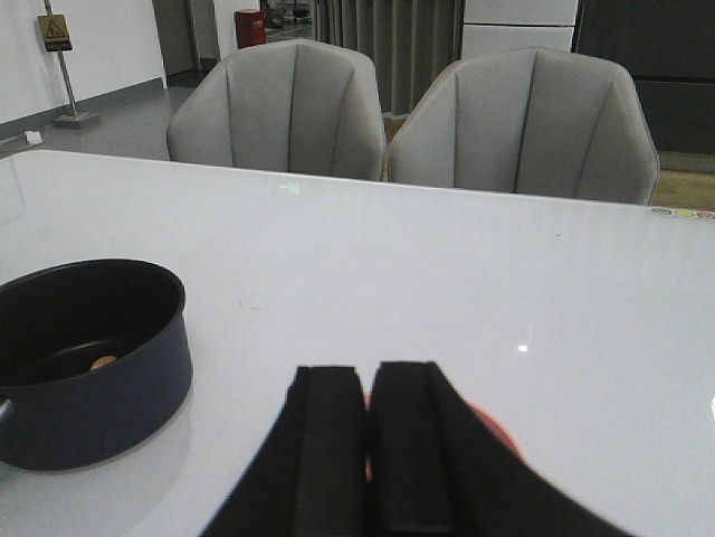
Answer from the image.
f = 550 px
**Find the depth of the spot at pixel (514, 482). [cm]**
7.4 cm

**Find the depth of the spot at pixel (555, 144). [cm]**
98.1 cm

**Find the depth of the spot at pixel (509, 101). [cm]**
101.1 cm

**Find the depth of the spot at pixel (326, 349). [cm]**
49.8 cm

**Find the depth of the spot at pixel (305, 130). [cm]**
113.8 cm

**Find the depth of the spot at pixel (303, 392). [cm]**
10.4 cm

